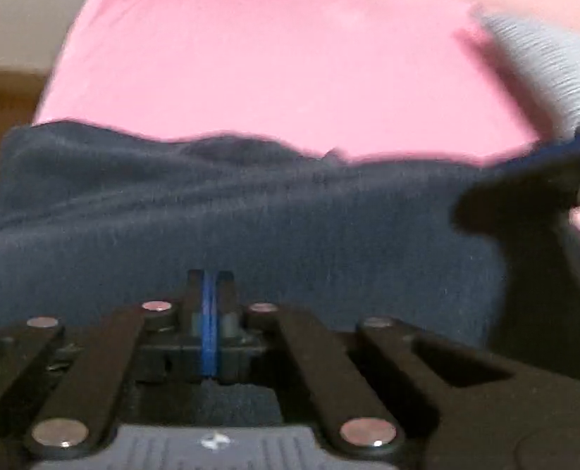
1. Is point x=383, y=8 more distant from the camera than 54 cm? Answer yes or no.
Yes
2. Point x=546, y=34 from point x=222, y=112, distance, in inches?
Around 22.4 in
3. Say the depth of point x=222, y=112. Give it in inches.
Around 23.1 in
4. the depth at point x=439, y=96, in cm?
Around 74.3 cm
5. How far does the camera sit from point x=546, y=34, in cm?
Around 75.0 cm
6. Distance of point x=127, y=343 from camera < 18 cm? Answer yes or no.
Yes
